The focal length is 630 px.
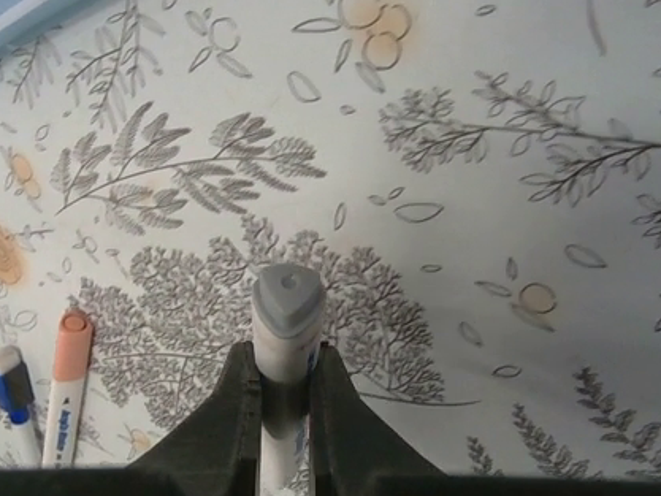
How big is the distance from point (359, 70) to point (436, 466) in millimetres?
88

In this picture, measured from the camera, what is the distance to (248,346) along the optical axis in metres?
0.140

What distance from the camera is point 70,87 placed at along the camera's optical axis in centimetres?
18.3

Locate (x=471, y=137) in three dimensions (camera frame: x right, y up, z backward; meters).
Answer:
(0.029, 0.022, -0.130)

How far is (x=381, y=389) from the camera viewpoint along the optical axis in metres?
0.170

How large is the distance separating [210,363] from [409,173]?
0.333 ft

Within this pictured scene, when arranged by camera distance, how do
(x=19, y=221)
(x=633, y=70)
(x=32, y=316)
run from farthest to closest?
(x=32, y=316)
(x=19, y=221)
(x=633, y=70)

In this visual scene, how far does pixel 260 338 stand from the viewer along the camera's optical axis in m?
0.115

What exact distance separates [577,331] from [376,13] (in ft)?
0.259

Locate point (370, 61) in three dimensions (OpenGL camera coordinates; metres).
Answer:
(0.008, 0.039, -0.134)

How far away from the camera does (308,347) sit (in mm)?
117

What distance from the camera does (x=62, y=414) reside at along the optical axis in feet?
0.830

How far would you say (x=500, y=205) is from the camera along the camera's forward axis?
13.2 cm

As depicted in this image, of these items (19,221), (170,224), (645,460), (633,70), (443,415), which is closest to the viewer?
(633,70)

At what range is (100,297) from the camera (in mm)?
220

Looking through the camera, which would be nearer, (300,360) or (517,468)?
(300,360)

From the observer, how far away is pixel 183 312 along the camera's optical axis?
7.88 inches

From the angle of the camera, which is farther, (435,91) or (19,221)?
(19,221)

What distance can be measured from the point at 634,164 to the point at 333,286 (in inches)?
3.01

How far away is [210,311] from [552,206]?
10.9cm

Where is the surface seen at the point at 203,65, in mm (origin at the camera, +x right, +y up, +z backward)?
(-32, 45, -156)

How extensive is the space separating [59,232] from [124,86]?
7.1cm

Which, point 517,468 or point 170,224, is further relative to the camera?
point 170,224
